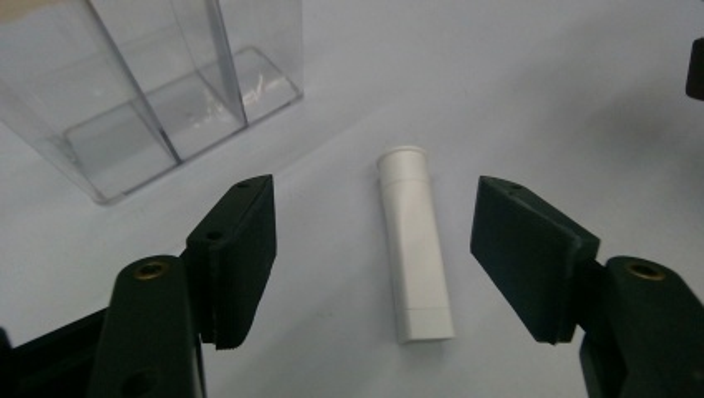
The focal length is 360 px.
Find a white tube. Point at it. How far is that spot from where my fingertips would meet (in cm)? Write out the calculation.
Where the fingertips would meet: pixel (384, 205), depth ≈ 11.2 cm
White tube: pixel (424, 317), depth ≈ 14.4 cm
Ahead = object depth - fingertip depth = 14.4 - 11.2 = 3.2 cm
Right of the fingertips ≈ 1.9 cm
Down from the fingertips ≈ 4.5 cm
Straight-line distance = √(ahead² + right² + down²) = √(3.2² + 1.9² + 4.5²) = 5.8 cm
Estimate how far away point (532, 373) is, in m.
0.155
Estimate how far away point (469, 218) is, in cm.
19.0
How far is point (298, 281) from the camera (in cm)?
16.7
